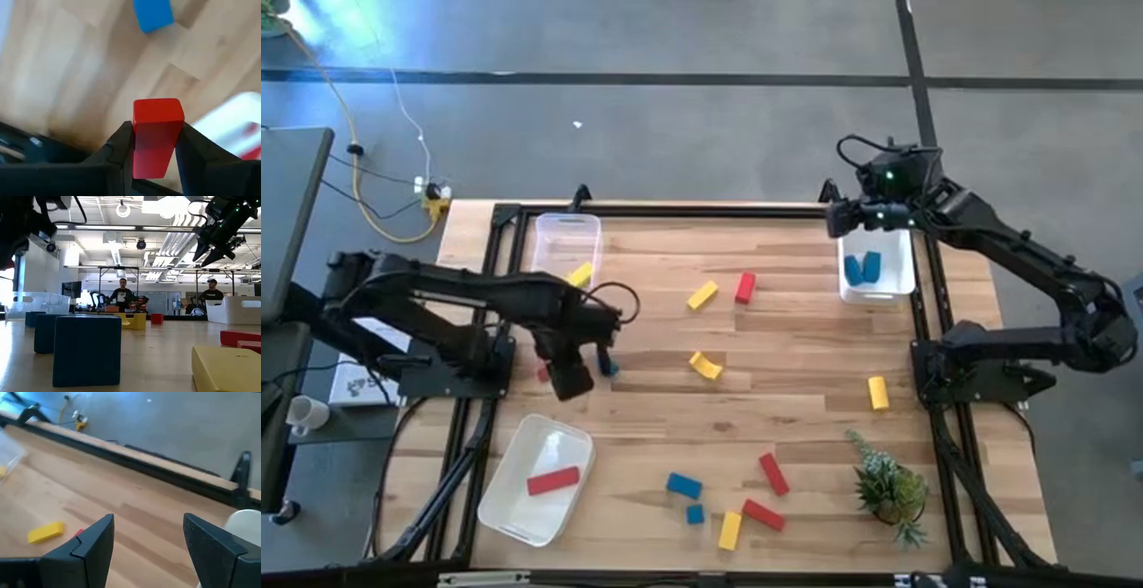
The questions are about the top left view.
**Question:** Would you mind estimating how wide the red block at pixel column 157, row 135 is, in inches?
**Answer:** 0.9 inches

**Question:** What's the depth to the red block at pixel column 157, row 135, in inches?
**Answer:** 3.7 inches

